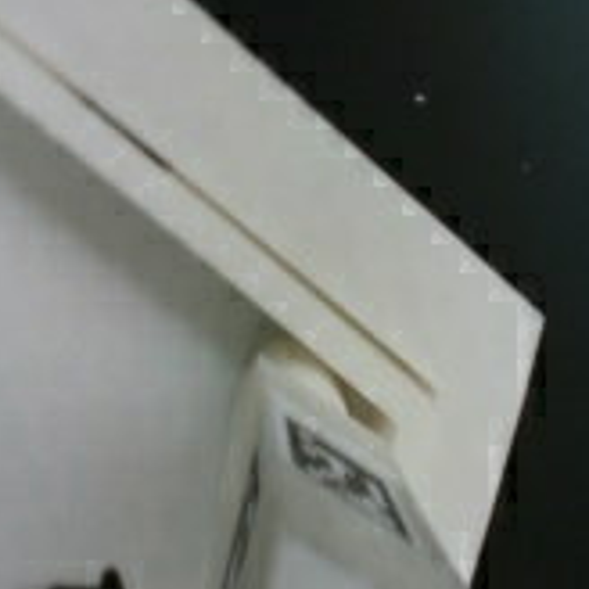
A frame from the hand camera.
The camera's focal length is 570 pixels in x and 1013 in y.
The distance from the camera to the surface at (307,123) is 0.13 m.
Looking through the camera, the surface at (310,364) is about 0.13 m away.
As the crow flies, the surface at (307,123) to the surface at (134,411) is 0.07 m.
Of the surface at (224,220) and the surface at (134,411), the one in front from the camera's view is the surface at (224,220).
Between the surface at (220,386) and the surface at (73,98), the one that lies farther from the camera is the surface at (220,386).
